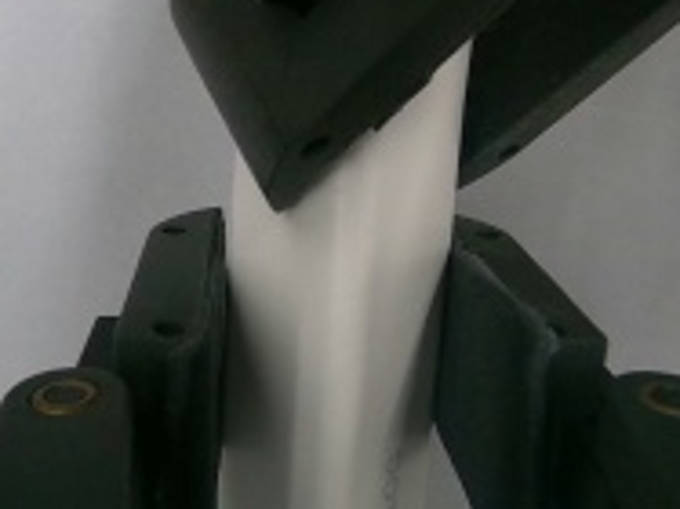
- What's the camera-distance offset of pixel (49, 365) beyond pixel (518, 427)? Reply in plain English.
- Pixel (49, 365) sits deeper in the scene than pixel (518, 427), by 6.1 cm.
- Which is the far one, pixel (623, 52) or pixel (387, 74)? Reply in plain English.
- Measured from the camera, the farther of pixel (623, 52) and pixel (387, 74) is pixel (623, 52).
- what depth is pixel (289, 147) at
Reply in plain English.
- The camera is separated from pixel (289, 147) by 6.2 cm.
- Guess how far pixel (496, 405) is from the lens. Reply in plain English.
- From the lens, pixel (496, 405) is about 8.2 cm away.
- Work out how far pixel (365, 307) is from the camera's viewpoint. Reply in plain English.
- Pixel (365, 307) has a depth from the camera of 8.3 cm.
